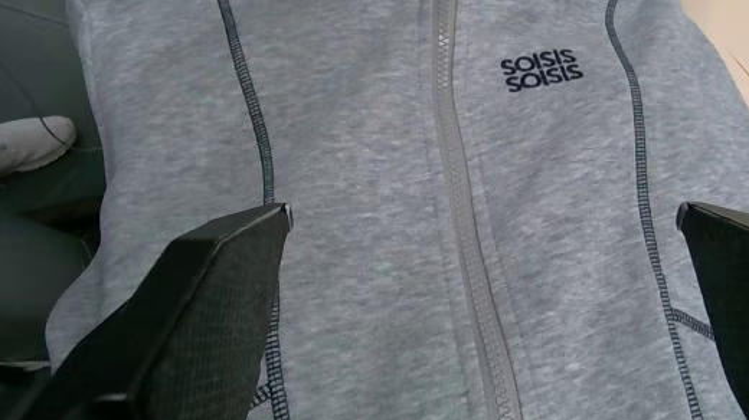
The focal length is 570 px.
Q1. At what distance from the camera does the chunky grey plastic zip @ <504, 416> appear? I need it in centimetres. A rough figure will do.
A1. approx. 20 cm

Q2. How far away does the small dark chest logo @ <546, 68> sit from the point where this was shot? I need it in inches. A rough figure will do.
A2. approx. 12 in

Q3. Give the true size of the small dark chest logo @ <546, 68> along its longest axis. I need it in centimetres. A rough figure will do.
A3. approx. 4 cm

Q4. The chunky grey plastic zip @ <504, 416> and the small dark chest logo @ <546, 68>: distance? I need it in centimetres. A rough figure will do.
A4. approx. 18 cm

